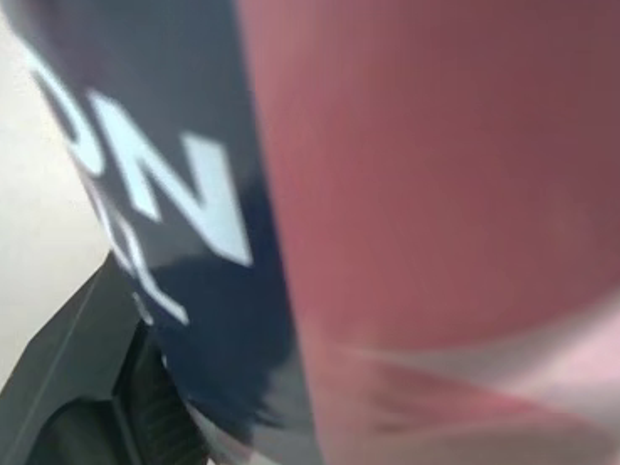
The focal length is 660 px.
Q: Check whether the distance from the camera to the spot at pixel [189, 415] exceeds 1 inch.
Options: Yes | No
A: Yes
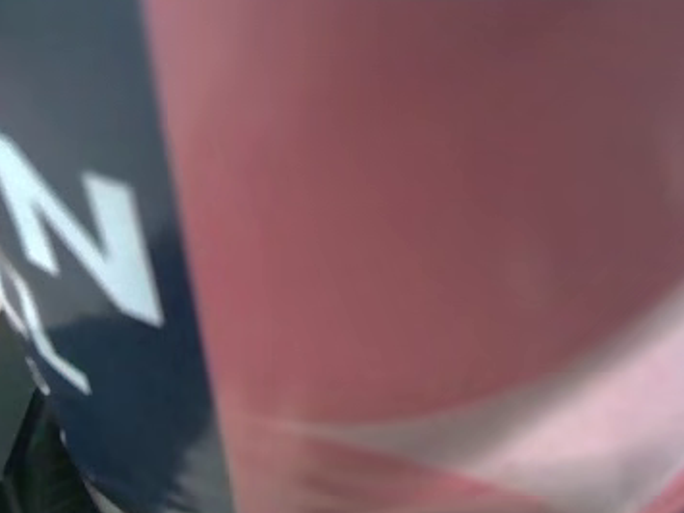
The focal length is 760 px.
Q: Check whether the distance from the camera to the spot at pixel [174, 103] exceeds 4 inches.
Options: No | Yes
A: No
